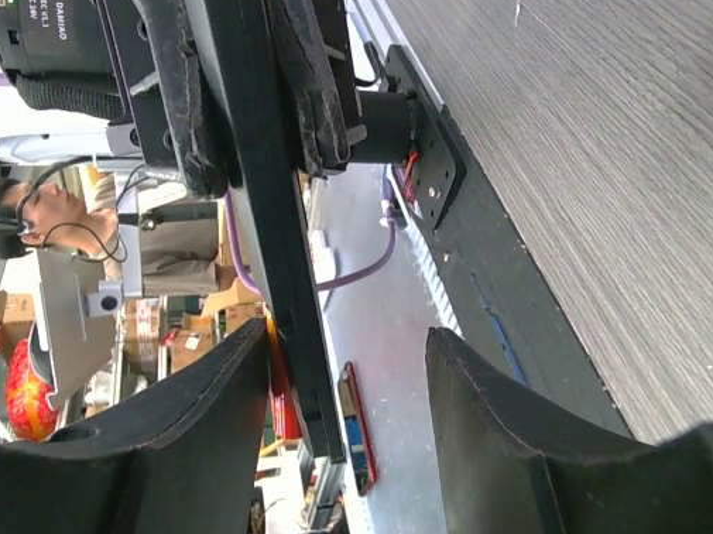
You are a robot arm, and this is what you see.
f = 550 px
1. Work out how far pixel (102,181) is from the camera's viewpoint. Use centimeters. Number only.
77.8
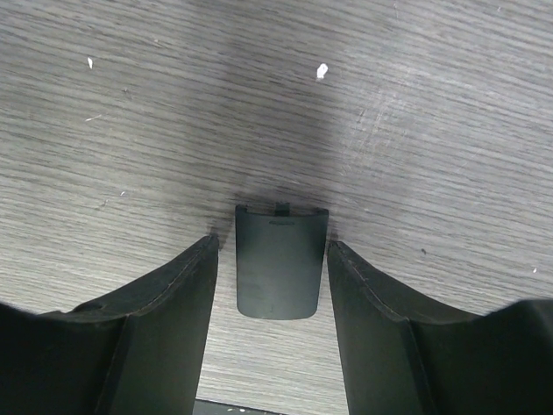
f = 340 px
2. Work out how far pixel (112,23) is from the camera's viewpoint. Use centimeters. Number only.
11.3
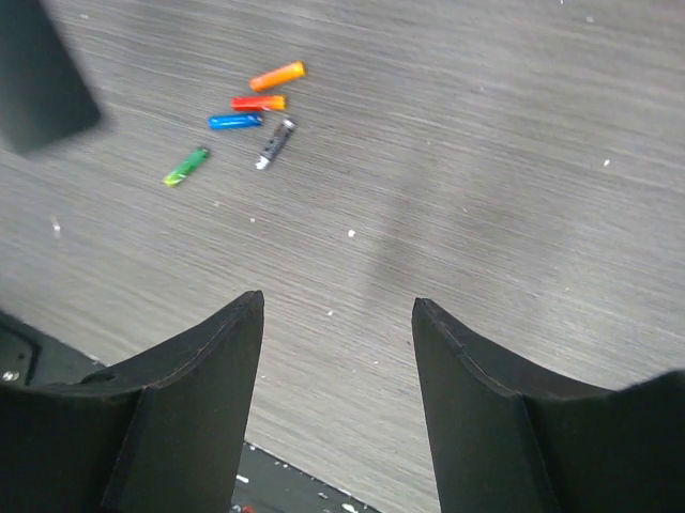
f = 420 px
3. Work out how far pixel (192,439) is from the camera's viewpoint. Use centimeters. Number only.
8.2
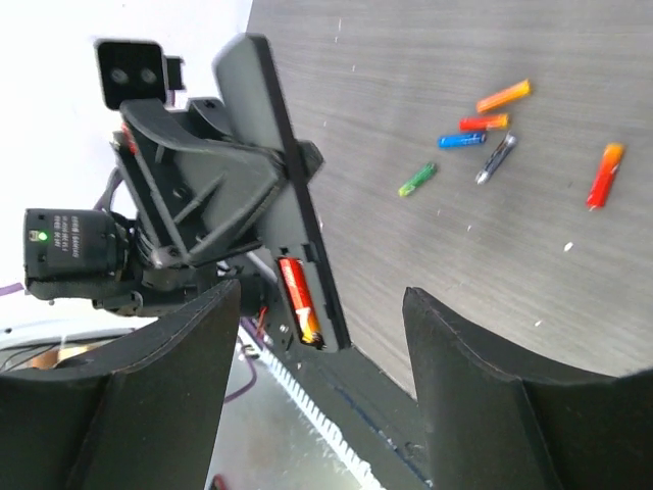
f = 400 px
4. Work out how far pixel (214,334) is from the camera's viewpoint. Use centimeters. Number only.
11.7
